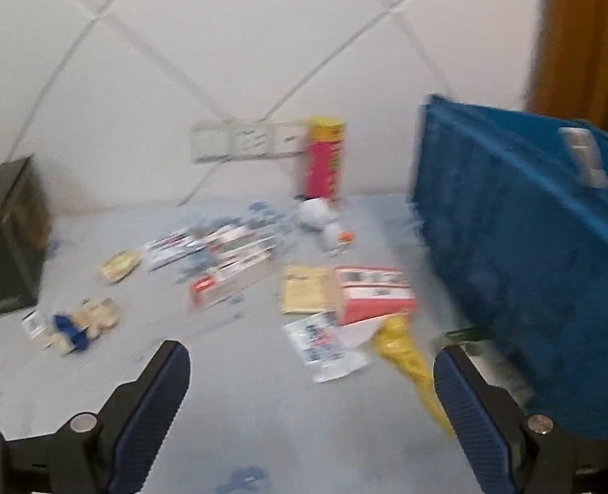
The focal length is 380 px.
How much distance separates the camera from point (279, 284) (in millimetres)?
611

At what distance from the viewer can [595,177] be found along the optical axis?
0.253 meters

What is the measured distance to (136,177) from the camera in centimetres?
76.6

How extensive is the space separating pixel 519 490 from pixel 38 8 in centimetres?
89.8

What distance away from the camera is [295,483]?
13.66 inches

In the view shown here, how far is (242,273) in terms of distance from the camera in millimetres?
583

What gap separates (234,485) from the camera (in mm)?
340

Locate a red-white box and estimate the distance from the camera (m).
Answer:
(373, 301), 0.510 m

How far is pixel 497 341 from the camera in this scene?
16.48 inches

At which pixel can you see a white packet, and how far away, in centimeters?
(321, 344), 50.6 centimeters

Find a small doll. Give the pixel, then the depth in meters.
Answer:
(85,325), 0.472 meters

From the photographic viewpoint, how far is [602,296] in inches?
9.88

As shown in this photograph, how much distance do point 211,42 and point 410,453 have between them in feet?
2.501

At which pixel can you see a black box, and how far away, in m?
[2, 238], 0.437 m

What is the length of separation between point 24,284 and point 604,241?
76.7cm

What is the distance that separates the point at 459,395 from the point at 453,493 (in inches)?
14.11

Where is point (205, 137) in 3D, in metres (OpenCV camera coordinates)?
(-0.208, -0.233, 0.751)

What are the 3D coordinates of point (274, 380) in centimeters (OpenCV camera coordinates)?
(-3.8, 17.2, 46.0)

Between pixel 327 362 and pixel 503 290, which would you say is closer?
pixel 503 290

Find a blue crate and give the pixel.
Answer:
(553, 250)

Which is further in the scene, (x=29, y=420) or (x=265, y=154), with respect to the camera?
(x=265, y=154)
